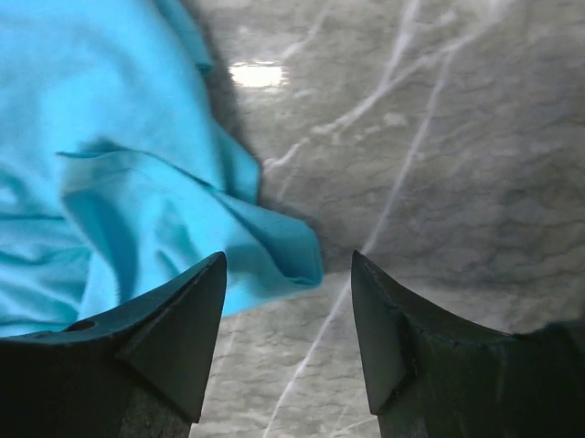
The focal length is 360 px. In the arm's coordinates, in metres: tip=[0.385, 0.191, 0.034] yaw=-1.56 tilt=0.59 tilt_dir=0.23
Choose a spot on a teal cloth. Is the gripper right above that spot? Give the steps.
Teal cloth: pixel (126, 186)
Going straight down, the gripper lands at: (290, 254)
Error right in the image: about -0.069 m
Error up in the image: about 0.030 m
Image right, in the arm's axes = (cos(yaw), sin(yaw)) = (cos(-1.56), sin(-1.56)) = (0.011, -1.000)
Image up, in the arm's axes = (-sin(yaw), cos(yaw)) = (1.000, 0.011)
Move = error right * image right + error up * image up = -0.069 * (0.011, -1.000) + 0.030 * (1.000, 0.011) = (0.029, 0.069) m
Goal = tip + move = (0.385, 0.191) + (0.029, 0.069) = (0.414, 0.260) m
Distance to move = sqrt(0.029^2 + 0.069^2) = 0.075 m
Lined up (within 0.02 m)? 0.075 >= 0.02, so no
